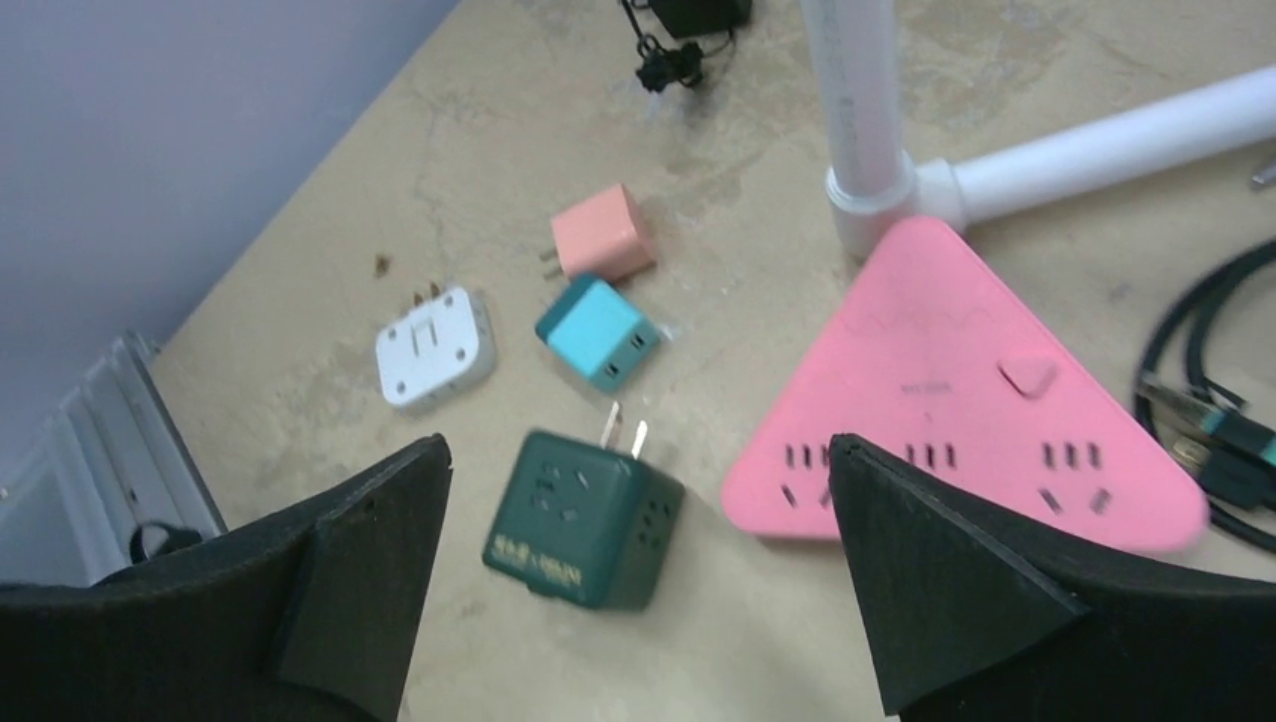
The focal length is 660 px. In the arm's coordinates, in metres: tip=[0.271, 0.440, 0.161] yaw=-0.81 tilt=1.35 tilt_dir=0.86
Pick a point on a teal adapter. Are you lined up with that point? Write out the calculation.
Teal adapter: at (599, 334)
Going straight down, the gripper lands at: (784, 595)
Error right in the image ≈ -0.068 m
Error up in the image ≈ 0.117 m
Image right, in the arm's axes = (cos(yaw), sin(yaw)) = (cos(-0.81), sin(-0.81)) = (0.689, -0.724)
Image up, in the arm's axes = (-sin(yaw), cos(yaw)) = (0.724, 0.689)
Move = error right · image right + error up · image up = -0.068 · (0.689, -0.724) + 0.117 · (0.724, 0.689) = (0.038, 0.130) m
Goal = tip + move = (0.271, 0.440) + (0.038, 0.130) = (0.309, 0.570) m
Distance to move = √(0.038² + 0.130²) = 0.135 m
Lined up (within 0.02 m)? 0.135 ≥ 0.02, so no
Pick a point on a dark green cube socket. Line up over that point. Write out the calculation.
Dark green cube socket: at (592, 504)
Going straight down, the gripper lands at: (784, 595)
Error right in the image ≈ -0.055 m
Error up in the image ≈ 0.026 m
Image right, in the arm's axes = (cos(yaw), sin(yaw)) = (cos(-0.81), sin(-0.81)) = (0.689, -0.724)
Image up, in the arm's axes = (-sin(yaw), cos(yaw)) = (0.724, 0.689)
Move = error right · image right + error up · image up = -0.055 · (0.689, -0.724) + 0.026 · (0.724, 0.689) = (-0.019, 0.058) m
Goal = tip + move = (0.271, 0.440) + (-0.019, 0.058) = (0.252, 0.498) m
Distance to move = √((-0.019)² + 0.058²) = 0.061 m
Lined up already (within 0.02 m)? 0.061 ≥ 0.02, so no
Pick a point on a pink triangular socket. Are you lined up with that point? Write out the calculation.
Pink triangular socket: at (932, 334)
Going straight down, the gripper lands at: (784, 595)
Error right in the image ≈ 0.073 m
Error up in the image ≈ 0.078 m
Image right, in the arm's axes = (cos(yaw), sin(yaw)) = (cos(-0.81), sin(-0.81)) = (0.689, -0.724)
Image up, in the arm's axes = (-sin(yaw), cos(yaw)) = (0.724, 0.689)
Move = error right · image right + error up · image up = 0.073 · (0.689, -0.724) + 0.078 · (0.724, 0.689) = (0.107, 0.001) m
Goal = tip + move = (0.271, 0.440) + (0.107, 0.001) = (0.378, 0.441) m
Distance to move = √(0.107² + 0.001²) = 0.107 m
Lined up (within 0.02 m)? 0.107 ≥ 0.02, so no
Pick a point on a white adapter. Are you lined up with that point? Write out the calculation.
White adapter: at (437, 349)
Going straight down, the gripper lands at: (784, 595)
Error right in the image ≈ -0.170 m
Error up in the image ≈ 0.136 m
Image right, in the arm's axes = (cos(yaw), sin(yaw)) = (cos(-0.81), sin(-0.81)) = (0.689, -0.724)
Image up, in the arm's axes = (-sin(yaw), cos(yaw)) = (0.724, 0.689)
Move = error right · image right + error up · image up = -0.170 · (0.689, -0.724) + 0.136 · (0.724, 0.689) = (-0.019, 0.217) m
Goal = tip + move = (0.271, 0.440) + (-0.019, 0.217) = (0.252, 0.657) m
Distance to move = √((-0.019)² + 0.217²) = 0.218 m
Lined up (within 0.02 m)? 0.218 ≥ 0.02, so no
